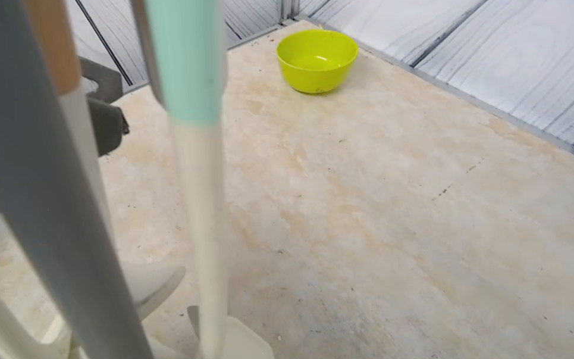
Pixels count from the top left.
So which is further, pixel column 259, row 217 or pixel column 238, row 5?
=> pixel column 238, row 5
So which is further, pixel column 486, row 200 or pixel column 117, row 124?
=> pixel column 486, row 200
So which is further, pixel column 454, row 201 or pixel column 394, row 120?
=> pixel column 394, row 120
